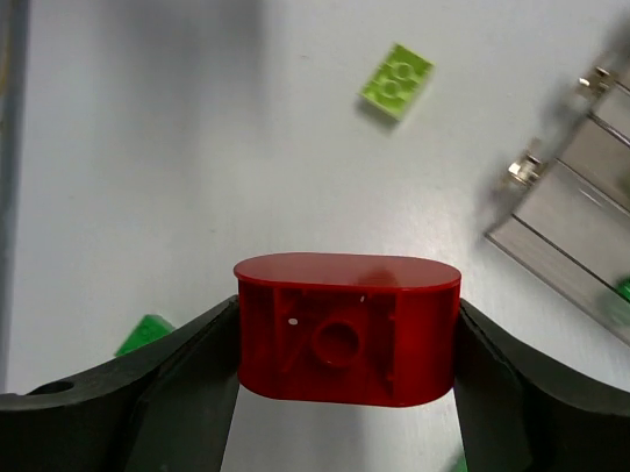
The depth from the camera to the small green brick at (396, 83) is 31.0 centimetres.
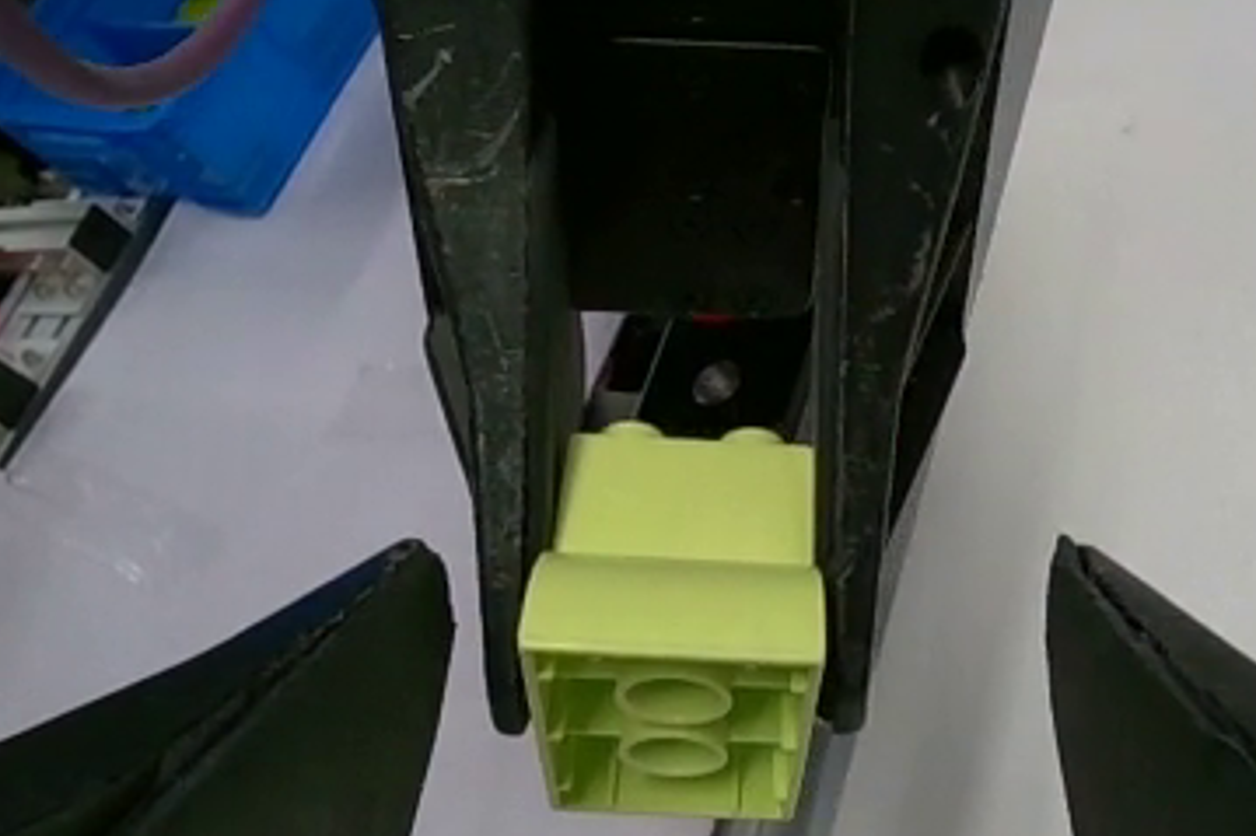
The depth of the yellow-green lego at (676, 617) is 14.7 centimetres.
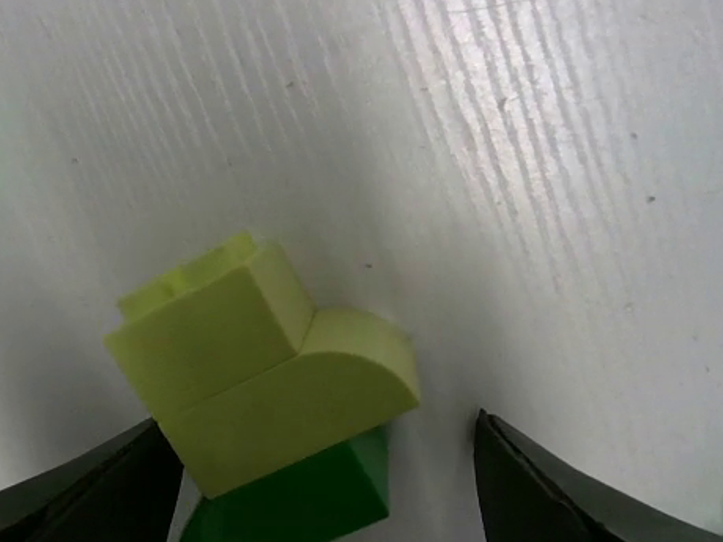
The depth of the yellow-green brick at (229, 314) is 10.9 centimetres.
